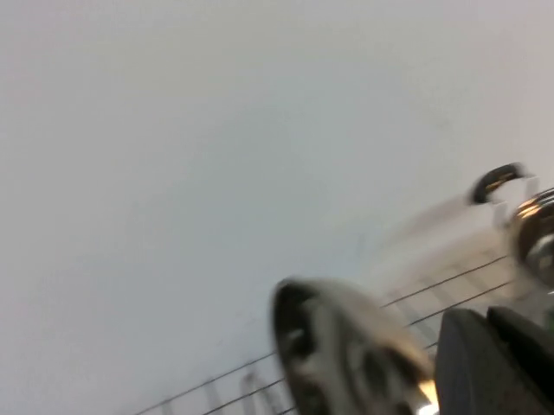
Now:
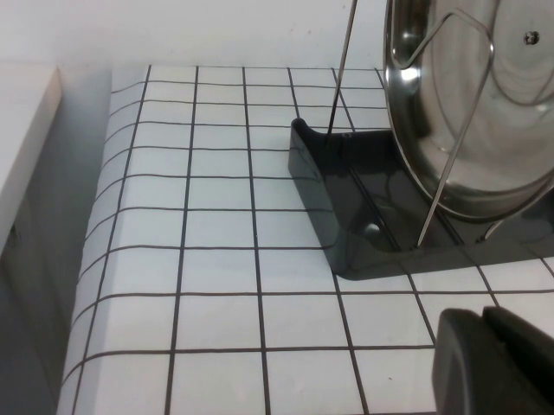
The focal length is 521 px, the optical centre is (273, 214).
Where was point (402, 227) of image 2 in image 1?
out of view
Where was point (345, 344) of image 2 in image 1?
out of view
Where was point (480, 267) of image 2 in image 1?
out of view
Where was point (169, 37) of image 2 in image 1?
[115, 400]
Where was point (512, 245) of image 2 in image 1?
out of view
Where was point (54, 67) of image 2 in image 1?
out of view
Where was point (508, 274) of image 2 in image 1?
out of view
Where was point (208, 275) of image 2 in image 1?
out of view
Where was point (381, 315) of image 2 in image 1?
out of view
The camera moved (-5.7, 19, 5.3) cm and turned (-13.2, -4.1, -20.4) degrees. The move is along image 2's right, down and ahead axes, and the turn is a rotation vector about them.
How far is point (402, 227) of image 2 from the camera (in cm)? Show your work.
Match in image 1: out of view, so can't triangulate
Depth by eye ≈ 40.0 cm
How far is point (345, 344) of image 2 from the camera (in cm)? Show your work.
Match in image 1: out of view, so can't triangulate
Depth by eye ≈ 31.6 cm
